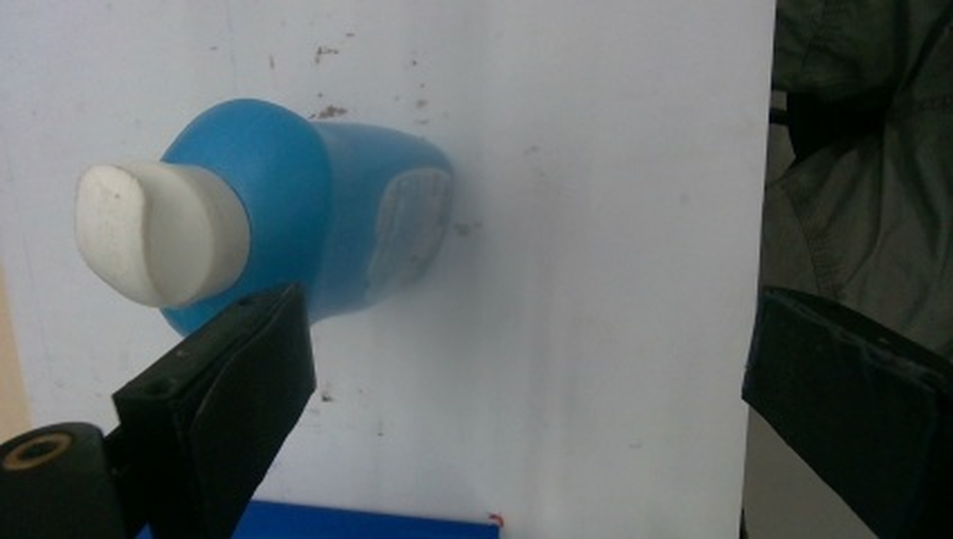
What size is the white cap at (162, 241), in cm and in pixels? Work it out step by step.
True span ≈ 3.0 cm
Endpoints: (162, 165), (162, 306)
Span in pixels = 306 - 165 = 141 px
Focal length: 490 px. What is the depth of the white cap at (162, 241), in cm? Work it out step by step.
Distance from the camera = focal length * true span / span in pixels = 490 * 3.0 / 141 = 10.4 cm
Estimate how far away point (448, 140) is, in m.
0.280
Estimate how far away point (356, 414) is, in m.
0.319
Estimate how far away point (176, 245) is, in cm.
10.0
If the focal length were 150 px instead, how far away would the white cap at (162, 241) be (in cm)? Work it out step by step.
Distance from the camera = focal length * true span / span in pixels = 150 * 3.0 / 141 = 3.2 cm
